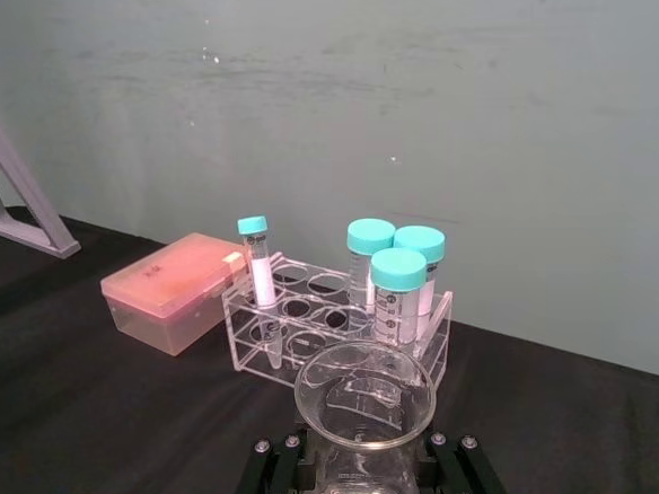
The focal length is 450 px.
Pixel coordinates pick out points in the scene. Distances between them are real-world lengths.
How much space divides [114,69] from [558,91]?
0.796 meters

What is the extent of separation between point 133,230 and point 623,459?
1.056 meters

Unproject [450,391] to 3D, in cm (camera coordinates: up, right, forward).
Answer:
(-11.0, 9.2, 33.6)

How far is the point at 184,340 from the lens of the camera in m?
0.386

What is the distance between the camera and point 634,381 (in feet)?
1.100

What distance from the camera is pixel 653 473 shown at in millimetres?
278

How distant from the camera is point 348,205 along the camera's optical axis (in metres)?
0.749

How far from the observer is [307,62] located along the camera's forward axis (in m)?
0.671

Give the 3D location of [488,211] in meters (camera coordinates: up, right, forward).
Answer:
(0.051, 0.228, 0.639)

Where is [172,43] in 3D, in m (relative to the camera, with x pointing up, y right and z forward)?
(0.359, -0.277, 0.777)

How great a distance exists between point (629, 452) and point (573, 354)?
0.087 m

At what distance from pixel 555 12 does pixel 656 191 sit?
243 millimetres

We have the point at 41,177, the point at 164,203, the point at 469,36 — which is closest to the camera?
the point at 469,36

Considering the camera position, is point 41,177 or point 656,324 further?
point 41,177

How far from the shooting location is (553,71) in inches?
20.72

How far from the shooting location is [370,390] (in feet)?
0.500

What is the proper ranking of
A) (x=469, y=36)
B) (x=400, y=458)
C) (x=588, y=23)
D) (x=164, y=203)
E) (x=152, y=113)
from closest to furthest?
(x=400, y=458), (x=588, y=23), (x=469, y=36), (x=152, y=113), (x=164, y=203)

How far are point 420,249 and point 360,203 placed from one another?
0.456m

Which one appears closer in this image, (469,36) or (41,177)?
(469,36)

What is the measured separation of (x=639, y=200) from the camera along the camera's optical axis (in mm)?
542

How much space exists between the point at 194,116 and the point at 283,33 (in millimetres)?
254

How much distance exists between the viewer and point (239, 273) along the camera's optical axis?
42.7 centimetres

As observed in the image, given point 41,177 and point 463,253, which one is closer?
point 463,253
